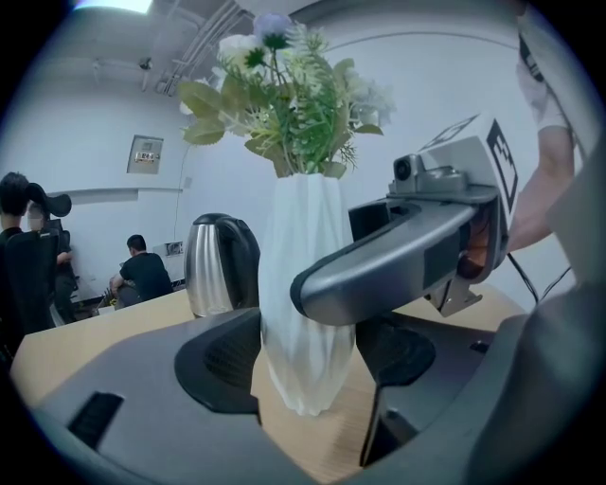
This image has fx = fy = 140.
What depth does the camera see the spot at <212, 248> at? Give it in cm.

~23.4 centimeters

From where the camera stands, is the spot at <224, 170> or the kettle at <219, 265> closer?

The kettle at <219, 265>

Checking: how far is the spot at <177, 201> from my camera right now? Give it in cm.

~162.1 centimeters

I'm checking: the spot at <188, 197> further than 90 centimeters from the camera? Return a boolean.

True

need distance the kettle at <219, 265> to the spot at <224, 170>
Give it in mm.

~1293 millimeters

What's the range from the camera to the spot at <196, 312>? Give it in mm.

~231 millimeters

